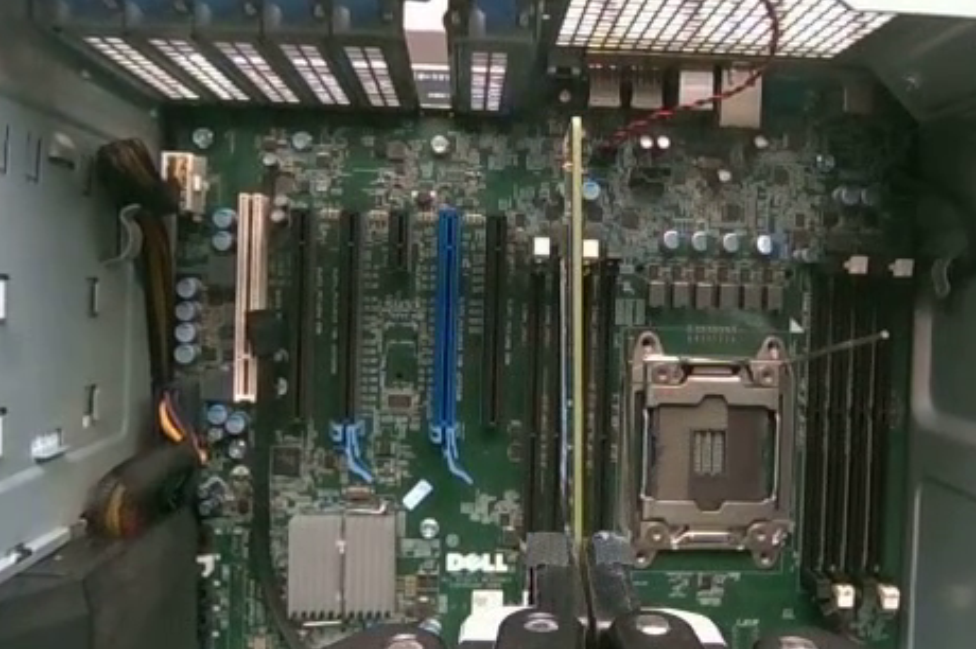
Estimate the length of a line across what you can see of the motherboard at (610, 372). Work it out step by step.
Physical size ≈ 31.1 cm
Edges: (198, 398), (906, 354)
Apparent size = √((906 − 198)² + (398 − 354)²) = 709 px
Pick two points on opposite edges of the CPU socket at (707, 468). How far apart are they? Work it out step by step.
Physical size ≈ 8.4 cm
Edges: (705, 550), (712, 359)
Apparent size = √((712 − 705)² + (550 − 359)²) = 191 px
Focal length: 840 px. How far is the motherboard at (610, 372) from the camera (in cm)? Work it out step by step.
Depth = focal length × physical size / apparent size = 840 × 31.1 / 709 = 36.8 cm
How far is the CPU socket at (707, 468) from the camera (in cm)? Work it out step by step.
Depth = focal length × physical size / apparent size = 840 × 8.4 / 191 = 36.9 cm
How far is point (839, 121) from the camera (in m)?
0.371
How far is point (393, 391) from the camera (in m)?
0.361
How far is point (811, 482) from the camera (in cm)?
37.1
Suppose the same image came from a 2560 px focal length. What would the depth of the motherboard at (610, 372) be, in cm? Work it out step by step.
Depth = focal length × physical size / apparent size = 2560 × 31.1 / 709 = 112.3 cm
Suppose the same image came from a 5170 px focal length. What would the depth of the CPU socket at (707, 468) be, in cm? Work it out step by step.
Depth = focal length × physical size / apparent size = 5170 × 8.4 / 191 = 227.4 cm
